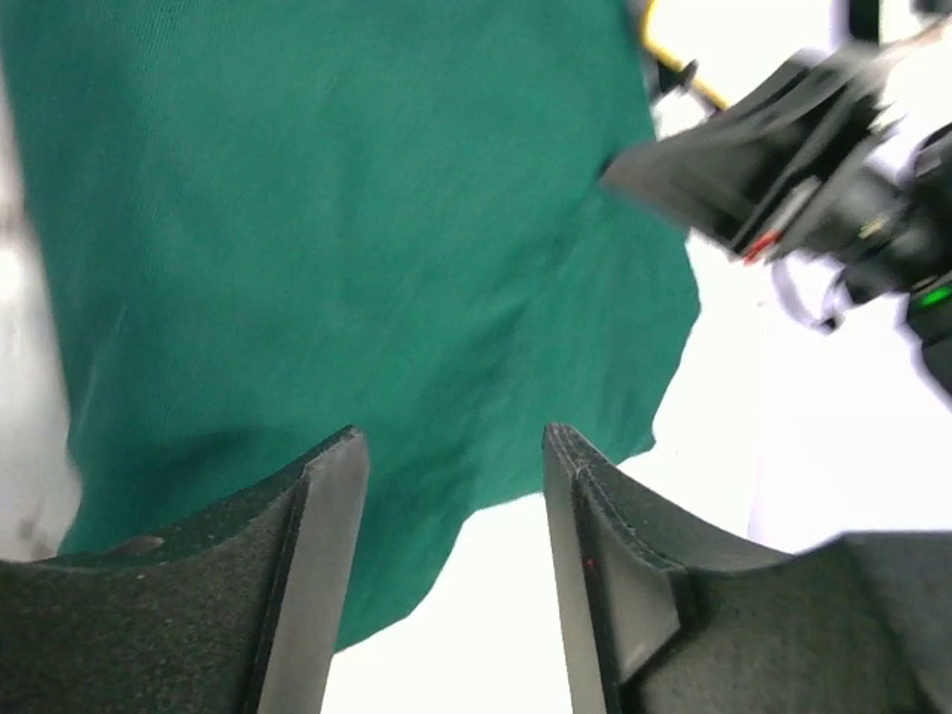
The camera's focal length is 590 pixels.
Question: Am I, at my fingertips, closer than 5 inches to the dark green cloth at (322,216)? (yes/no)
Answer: Yes.

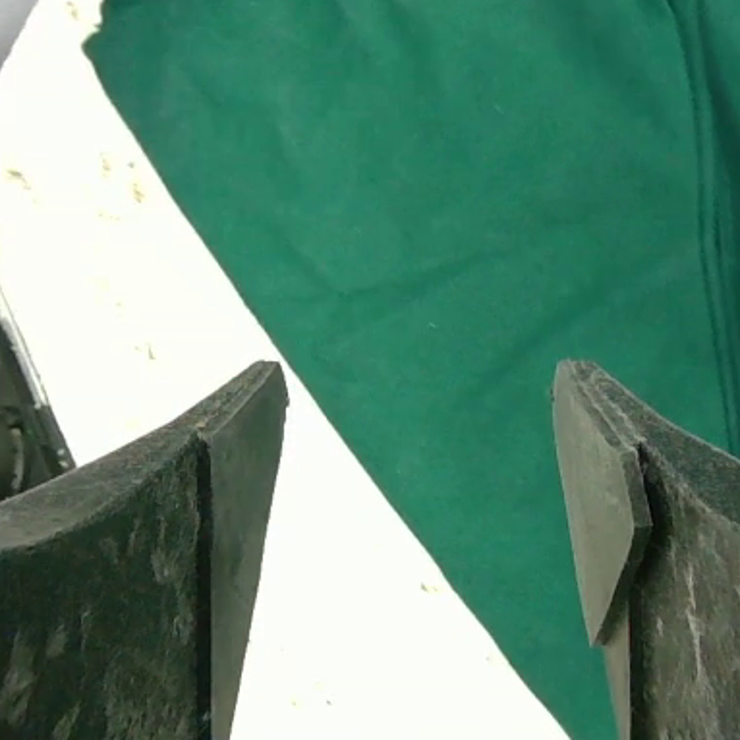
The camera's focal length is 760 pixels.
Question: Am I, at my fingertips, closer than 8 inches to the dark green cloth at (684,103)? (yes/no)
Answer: Yes.

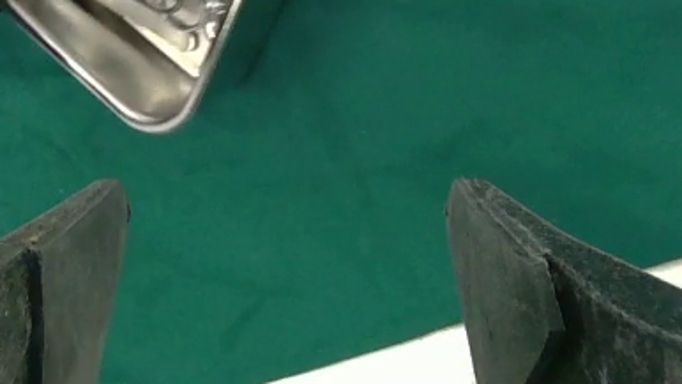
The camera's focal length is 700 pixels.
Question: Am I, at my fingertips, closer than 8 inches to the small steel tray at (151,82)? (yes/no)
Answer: Yes.

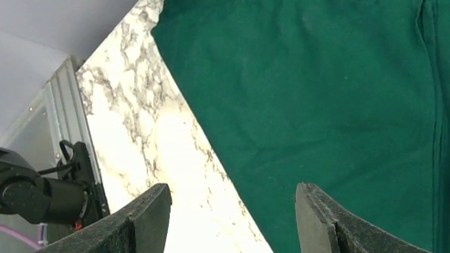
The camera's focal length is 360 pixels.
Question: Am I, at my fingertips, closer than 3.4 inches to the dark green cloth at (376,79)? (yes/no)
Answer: No.

